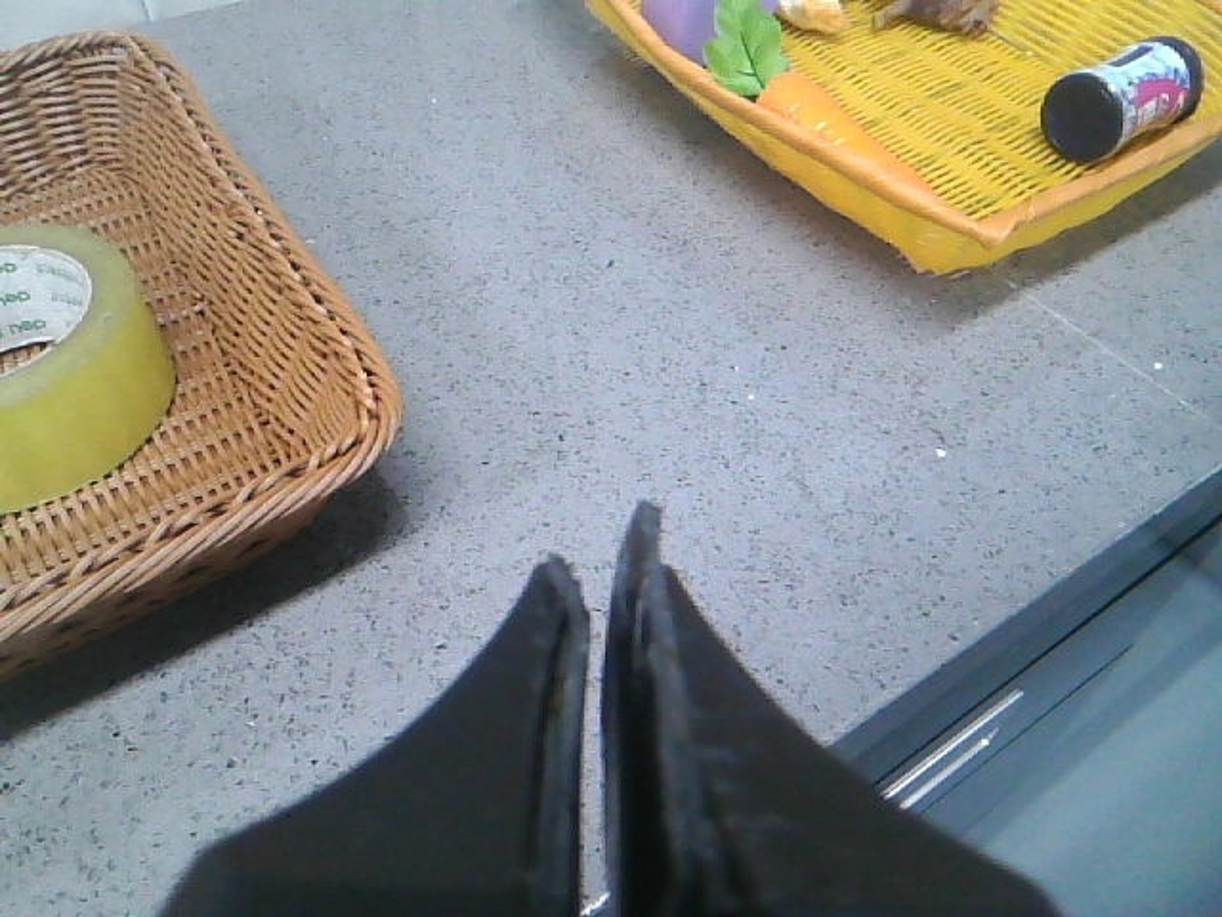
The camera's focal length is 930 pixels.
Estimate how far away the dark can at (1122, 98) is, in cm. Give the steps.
Real size: about 4.1 cm
Edge pixels: (1106, 61), (1139, 135)
Size in pixels = sqrt((1139 - 1106)^2 + (135 - 61)^2) = 81 px
Depth = focal length * real size / size in pixels = 930 * 4.1 / 81 = 47.1 cm
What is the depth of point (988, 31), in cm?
60.8
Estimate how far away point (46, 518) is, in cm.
34.4
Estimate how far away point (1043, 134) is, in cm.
51.7
